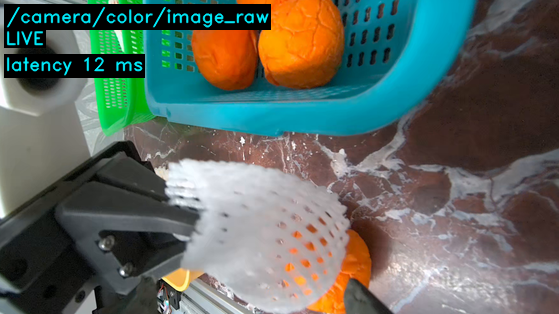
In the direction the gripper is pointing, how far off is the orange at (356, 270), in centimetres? 4.4
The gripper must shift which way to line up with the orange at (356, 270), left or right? right
